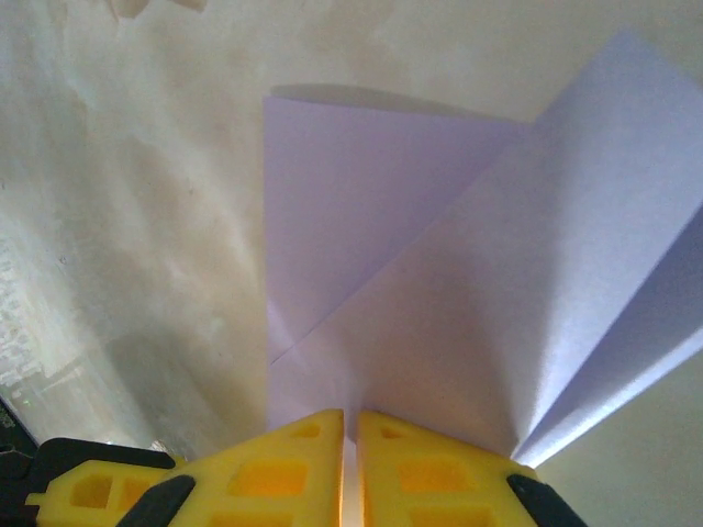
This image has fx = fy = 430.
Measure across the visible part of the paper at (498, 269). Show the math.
True size ≈ 3.0 cm
Edge pixels: (444, 212), (584, 360)
Size in pixels = √((584 - 444)² + (360 - 212)²) = 204 px
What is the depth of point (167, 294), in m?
0.131
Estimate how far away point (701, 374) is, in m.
0.053
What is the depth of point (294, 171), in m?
0.085
